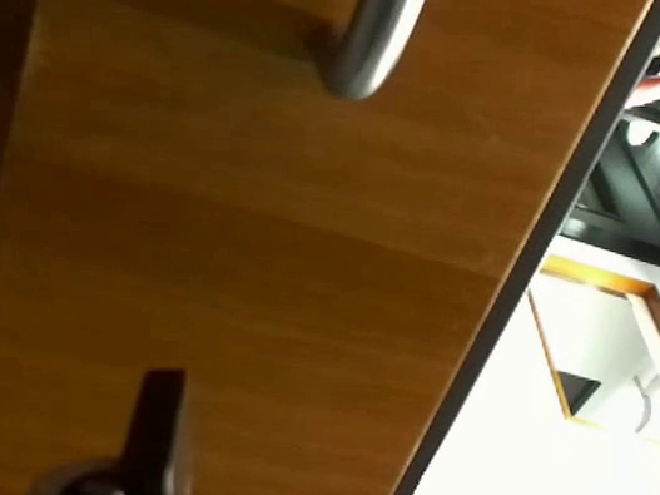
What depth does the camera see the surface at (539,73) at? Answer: 19.2cm
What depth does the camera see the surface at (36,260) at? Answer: 19.8cm
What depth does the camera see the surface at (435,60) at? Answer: 18.8cm
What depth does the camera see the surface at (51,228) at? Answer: 19.5cm
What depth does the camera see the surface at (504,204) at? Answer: 20.5cm
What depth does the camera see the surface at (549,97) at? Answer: 19.5cm
